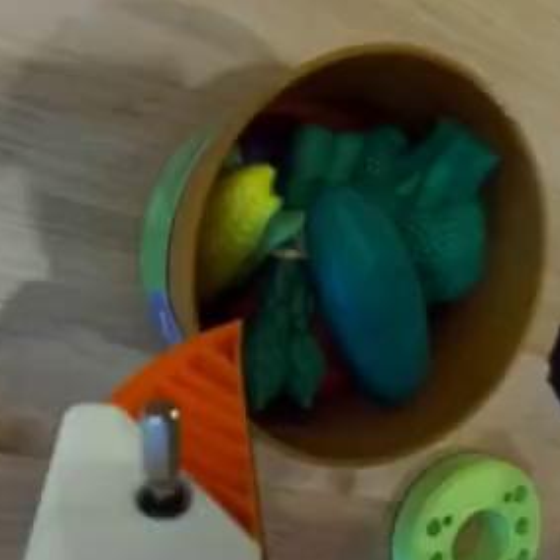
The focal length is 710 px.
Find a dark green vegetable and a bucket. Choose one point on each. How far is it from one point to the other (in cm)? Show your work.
Dark green vegetable: pixel (366, 289), depth ≈ 22.7 cm
Bucket: pixel (504, 303), depth ≈ 26.5 cm
Gap in the image plane ≈ 5.8 cm
Depth gap = 26.5 - 22.7 = 3.8 cm
Straight-line distance = √(gap in the image plane² + depth gap²) = √(5.8² + 3.8²) = 6.9 cm
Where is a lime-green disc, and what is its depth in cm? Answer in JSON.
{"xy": [470, 521], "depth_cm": 39.4}
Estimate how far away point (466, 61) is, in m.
0.346
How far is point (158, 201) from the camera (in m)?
0.255
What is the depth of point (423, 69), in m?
0.230
